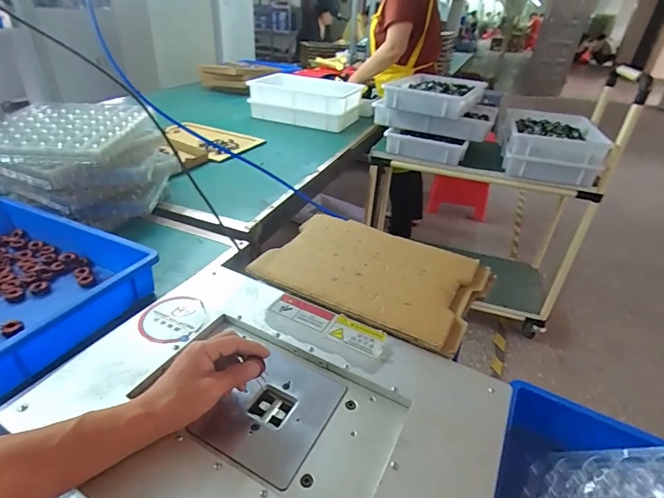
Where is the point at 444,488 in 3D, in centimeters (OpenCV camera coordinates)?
(11.2, 23.8, 38.4)

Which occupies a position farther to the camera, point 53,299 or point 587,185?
point 587,185

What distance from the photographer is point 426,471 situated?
401mm

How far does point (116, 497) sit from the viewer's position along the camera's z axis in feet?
1.213

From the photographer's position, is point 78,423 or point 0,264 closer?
point 78,423

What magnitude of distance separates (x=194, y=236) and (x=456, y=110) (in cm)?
94.9

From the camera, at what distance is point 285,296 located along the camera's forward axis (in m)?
0.620

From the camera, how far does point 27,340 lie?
477mm

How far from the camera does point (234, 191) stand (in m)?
1.290

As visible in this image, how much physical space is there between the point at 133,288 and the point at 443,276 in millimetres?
504

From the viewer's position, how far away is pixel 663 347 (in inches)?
61.84

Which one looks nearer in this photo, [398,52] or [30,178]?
[30,178]

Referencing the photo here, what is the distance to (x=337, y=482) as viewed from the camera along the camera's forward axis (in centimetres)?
39.7

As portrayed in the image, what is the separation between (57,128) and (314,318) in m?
0.689

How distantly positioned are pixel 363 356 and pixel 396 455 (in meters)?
0.139

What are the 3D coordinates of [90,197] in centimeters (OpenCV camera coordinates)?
(-49.6, -10.6, 79.3)

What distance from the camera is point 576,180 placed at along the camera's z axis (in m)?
1.232

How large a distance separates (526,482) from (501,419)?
0.331 feet

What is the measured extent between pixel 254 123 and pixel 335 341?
135.2 centimetres

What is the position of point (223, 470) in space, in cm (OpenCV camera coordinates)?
(-11.0, 22.4, 39.0)

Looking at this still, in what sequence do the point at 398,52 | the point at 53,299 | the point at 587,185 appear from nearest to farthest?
the point at 53,299, the point at 587,185, the point at 398,52

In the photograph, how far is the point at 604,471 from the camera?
0.436 m

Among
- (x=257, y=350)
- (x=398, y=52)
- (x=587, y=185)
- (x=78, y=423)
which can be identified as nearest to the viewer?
(x=78, y=423)
